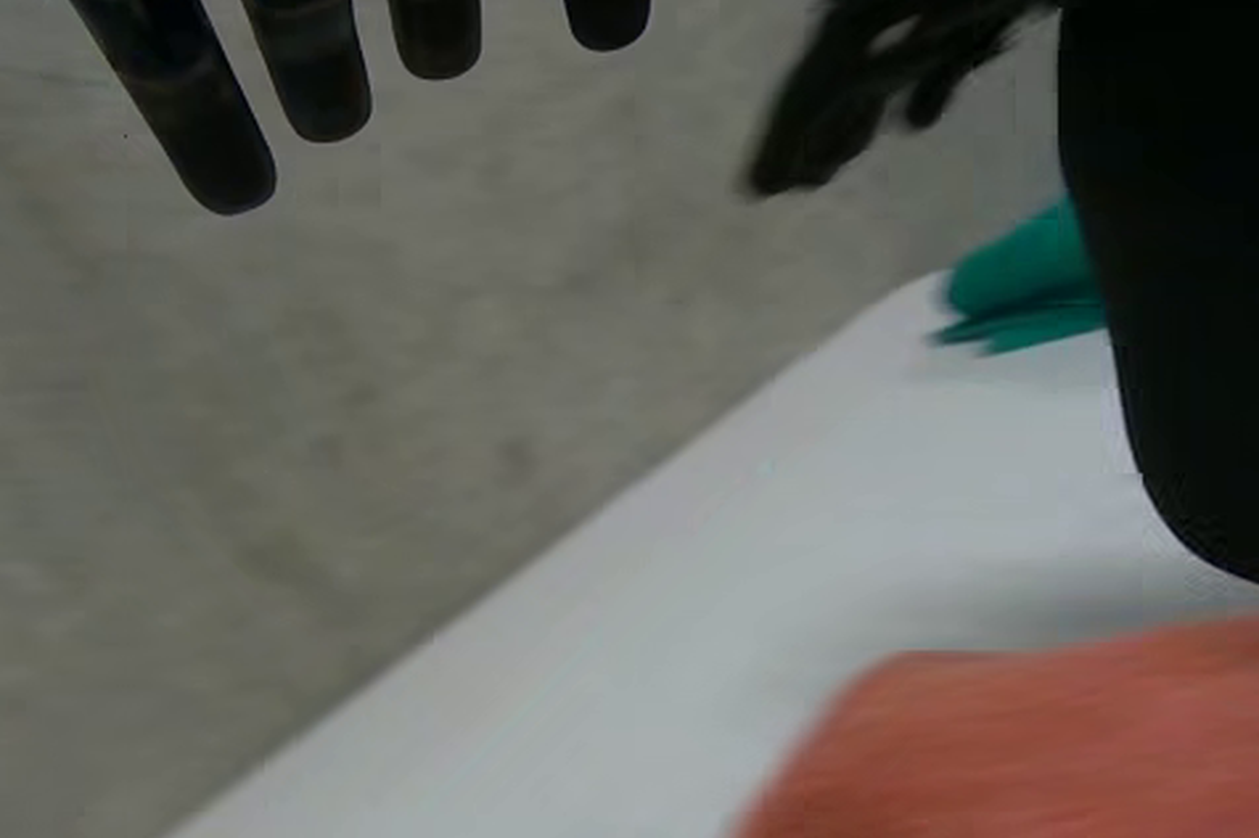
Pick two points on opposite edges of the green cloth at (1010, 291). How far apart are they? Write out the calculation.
Physical size: about 7.1 cm
Opposite edges: (995, 241), (1027, 347)
Apparent size = sqrt((1027 - 995)^2 + (347 - 241)^2) = 111 px
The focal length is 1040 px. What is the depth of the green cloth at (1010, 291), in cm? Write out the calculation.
Distance = focal length * physical size / apparent size = 1040 * 7.1 / 111 = 66.5 cm
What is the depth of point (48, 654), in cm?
60.4
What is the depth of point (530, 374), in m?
0.776
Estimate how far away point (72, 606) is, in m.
0.612
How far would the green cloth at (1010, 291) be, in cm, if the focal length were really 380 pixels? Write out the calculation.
Distance = focal length * physical size / apparent size = 380 * 7.1 / 111 = 24.3 cm
